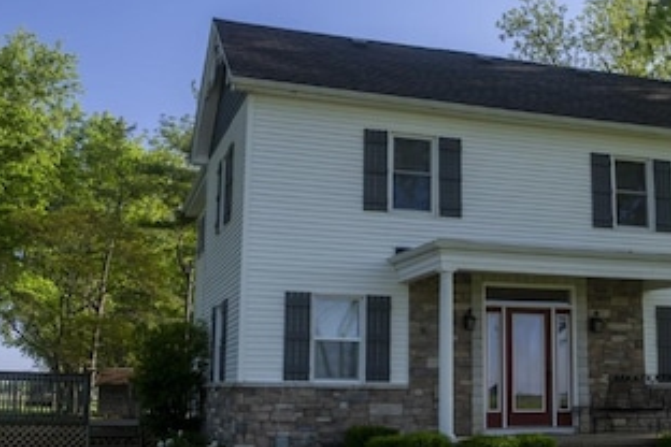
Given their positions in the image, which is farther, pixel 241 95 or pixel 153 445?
pixel 153 445

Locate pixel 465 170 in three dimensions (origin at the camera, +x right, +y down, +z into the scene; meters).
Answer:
(2.11, -0.85, 14.47)

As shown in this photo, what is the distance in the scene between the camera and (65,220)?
925 inches

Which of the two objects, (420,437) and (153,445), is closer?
(420,437)

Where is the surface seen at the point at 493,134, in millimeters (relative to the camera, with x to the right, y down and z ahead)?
(2610, -1471, 14676)

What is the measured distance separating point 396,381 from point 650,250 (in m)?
5.14

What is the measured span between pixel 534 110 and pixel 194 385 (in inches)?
291

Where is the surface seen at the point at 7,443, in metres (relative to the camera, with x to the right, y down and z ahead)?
(-5.77, 3.92, 16.68)

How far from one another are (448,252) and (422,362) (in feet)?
7.09

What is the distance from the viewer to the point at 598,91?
1690cm

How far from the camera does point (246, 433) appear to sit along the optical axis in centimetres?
1285

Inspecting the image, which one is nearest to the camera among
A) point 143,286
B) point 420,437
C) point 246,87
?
point 420,437

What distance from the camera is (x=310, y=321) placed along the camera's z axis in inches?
525

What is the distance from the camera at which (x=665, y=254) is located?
13.5 m

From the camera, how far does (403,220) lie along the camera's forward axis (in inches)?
554

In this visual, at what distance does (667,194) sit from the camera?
50.7 feet

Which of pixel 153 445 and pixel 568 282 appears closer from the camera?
pixel 568 282

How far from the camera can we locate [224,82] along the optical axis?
55.3 feet

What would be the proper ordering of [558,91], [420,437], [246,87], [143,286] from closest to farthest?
[420,437] < [246,87] < [558,91] < [143,286]

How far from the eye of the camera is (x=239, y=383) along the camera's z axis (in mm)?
12967

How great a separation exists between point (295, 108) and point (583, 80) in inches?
272

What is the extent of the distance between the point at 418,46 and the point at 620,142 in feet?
16.4

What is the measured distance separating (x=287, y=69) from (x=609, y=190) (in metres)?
5.83
